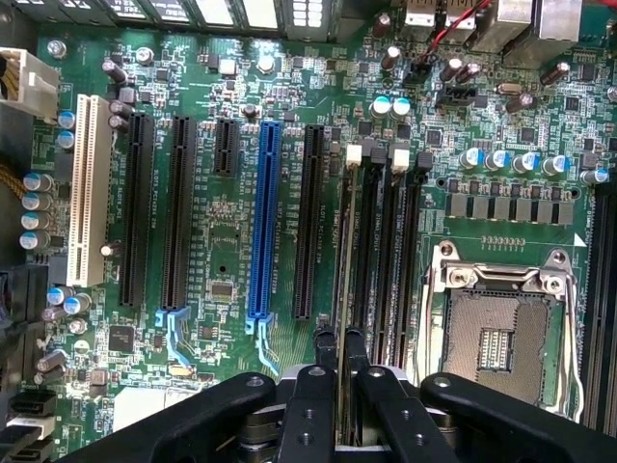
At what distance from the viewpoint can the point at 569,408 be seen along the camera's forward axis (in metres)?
0.185

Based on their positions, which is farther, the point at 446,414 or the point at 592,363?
the point at 592,363

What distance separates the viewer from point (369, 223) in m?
0.182

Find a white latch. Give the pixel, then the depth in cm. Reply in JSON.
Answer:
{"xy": [353, 152], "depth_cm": 16.8}

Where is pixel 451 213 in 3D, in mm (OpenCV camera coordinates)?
(69, -11, 180)

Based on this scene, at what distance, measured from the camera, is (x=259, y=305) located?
0.581ft

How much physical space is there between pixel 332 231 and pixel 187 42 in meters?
0.115

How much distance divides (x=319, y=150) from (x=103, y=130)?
0.099 metres

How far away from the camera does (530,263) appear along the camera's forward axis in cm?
18.6

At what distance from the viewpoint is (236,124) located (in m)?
0.177

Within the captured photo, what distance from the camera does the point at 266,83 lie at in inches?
7.20

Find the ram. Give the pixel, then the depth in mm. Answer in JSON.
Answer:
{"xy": [345, 253], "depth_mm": 181}

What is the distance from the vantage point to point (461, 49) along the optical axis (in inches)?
7.15

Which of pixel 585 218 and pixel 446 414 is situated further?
pixel 585 218

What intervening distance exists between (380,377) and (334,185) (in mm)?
99

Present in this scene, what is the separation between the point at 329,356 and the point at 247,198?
8.8 cm

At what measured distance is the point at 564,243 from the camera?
18.5 centimetres

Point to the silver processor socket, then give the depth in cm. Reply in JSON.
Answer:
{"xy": [496, 328], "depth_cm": 18.4}

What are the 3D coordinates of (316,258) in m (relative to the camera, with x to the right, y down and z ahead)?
(0.004, 0.011, 0.184)
